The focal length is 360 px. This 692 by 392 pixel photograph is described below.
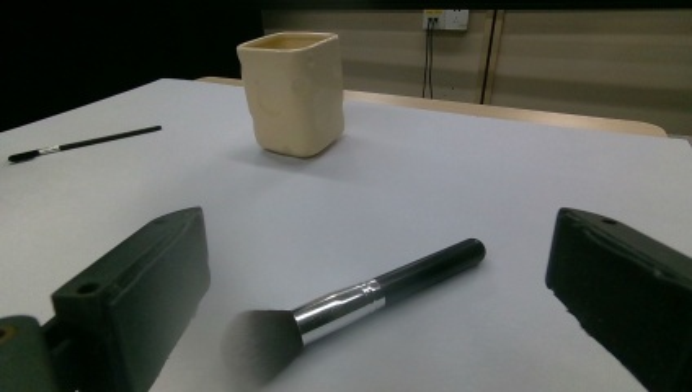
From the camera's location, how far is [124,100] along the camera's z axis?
1.908ft

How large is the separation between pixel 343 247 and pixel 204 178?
0.575 ft

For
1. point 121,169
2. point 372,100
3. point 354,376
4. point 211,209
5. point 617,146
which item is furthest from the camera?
point 372,100

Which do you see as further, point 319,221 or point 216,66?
point 216,66

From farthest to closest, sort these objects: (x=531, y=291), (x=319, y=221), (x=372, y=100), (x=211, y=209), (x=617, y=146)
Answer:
(x=372, y=100), (x=617, y=146), (x=211, y=209), (x=319, y=221), (x=531, y=291)

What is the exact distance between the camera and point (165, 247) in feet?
0.228

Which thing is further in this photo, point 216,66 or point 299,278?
point 216,66

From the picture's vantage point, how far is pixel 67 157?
0.411m

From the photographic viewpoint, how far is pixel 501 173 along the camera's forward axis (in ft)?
1.057

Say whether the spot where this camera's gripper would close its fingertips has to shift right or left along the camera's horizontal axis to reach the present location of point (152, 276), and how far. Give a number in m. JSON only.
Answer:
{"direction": "left", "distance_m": 0.044}

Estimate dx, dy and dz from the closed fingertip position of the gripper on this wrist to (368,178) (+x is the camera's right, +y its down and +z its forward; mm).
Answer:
(12, -22, 217)

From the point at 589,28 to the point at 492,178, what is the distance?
1.256m

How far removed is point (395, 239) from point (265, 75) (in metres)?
0.193

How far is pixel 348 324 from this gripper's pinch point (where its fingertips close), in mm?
102

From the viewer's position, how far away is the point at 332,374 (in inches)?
6.92

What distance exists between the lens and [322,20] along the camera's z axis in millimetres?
1579

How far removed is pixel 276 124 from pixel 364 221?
0.473ft

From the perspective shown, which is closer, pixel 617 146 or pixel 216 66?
pixel 617 146

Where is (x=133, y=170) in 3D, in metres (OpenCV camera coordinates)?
(-0.224, -0.026, 0.372)

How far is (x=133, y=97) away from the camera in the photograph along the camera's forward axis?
1.958 feet

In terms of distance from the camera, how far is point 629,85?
4.039 feet

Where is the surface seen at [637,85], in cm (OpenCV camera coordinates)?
(101.5, -38.1, 122.3)

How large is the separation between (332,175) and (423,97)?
1336 millimetres

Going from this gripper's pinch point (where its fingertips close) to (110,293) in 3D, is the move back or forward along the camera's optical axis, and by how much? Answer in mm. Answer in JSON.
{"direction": "back", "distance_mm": 57}

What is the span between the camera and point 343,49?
1.610 meters

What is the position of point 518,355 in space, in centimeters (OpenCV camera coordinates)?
(8.7, 8.1, 17.8)

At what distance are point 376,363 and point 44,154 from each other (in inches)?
18.52
